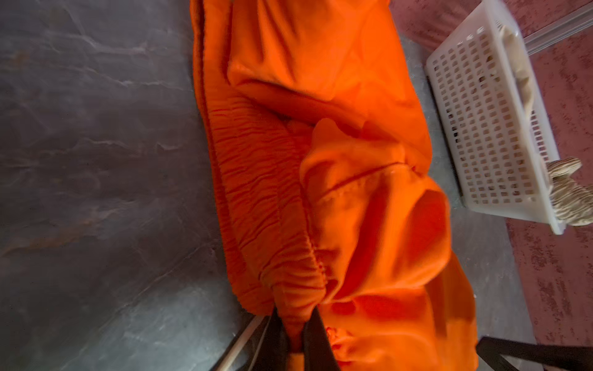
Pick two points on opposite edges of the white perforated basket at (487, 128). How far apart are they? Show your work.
Physical span ≈ 29.7 cm
Edges: (465, 18), (523, 220)
Span in pixels = √((523 − 465)² + (220 − 18)²) = 210 px
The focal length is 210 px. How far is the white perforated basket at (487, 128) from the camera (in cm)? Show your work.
Distance = focal length × physical span / span in pixels = 210 × 29.7 / 210 = 29.7 cm
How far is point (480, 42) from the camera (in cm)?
30.4
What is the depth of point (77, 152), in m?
0.111
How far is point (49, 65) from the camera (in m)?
0.111
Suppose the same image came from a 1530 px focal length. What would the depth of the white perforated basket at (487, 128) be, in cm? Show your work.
Distance = focal length × physical span / span in pixels = 1530 × 29.7 / 210 = 216.4 cm
